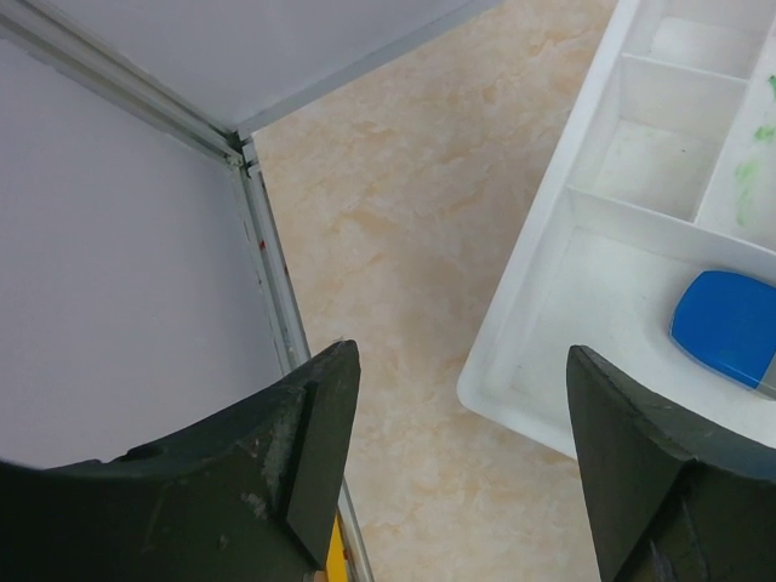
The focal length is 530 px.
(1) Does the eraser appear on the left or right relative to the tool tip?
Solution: right
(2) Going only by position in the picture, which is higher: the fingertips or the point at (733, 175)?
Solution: the point at (733, 175)
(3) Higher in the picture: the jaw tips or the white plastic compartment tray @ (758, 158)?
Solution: the white plastic compartment tray @ (758, 158)
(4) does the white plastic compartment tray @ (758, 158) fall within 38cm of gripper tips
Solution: yes
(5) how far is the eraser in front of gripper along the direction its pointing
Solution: 5.0cm
